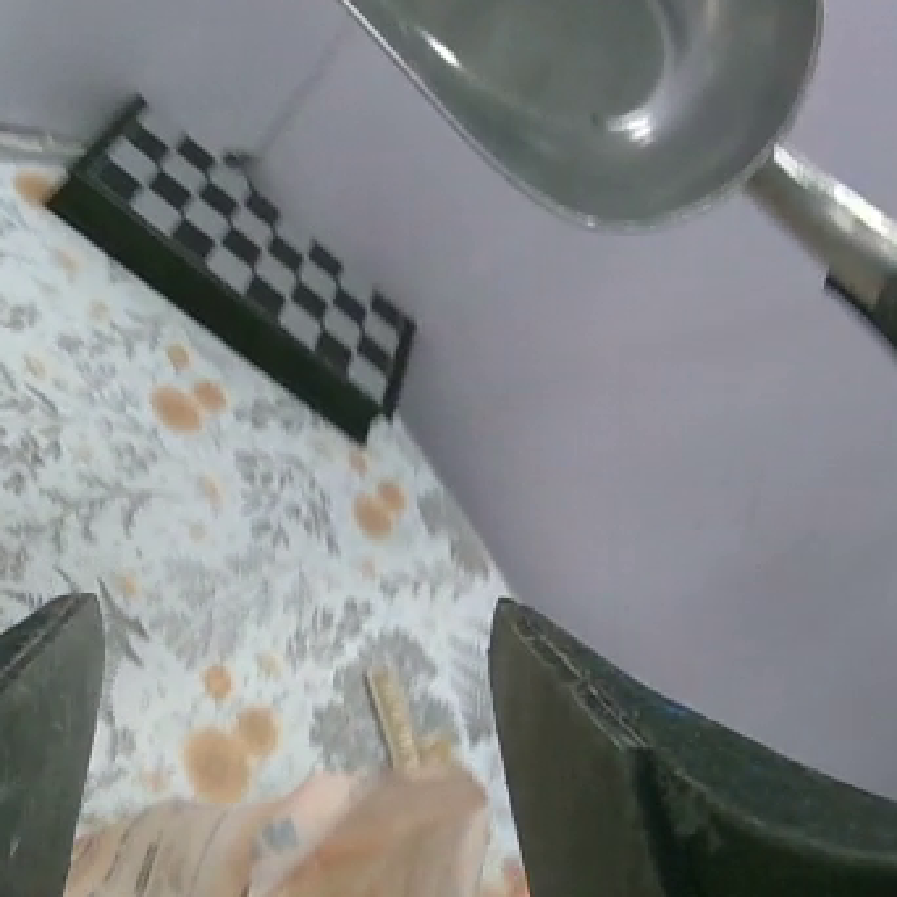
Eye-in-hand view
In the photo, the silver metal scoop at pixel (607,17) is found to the right of the gripper.
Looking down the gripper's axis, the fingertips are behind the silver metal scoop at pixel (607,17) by 6.4 in.
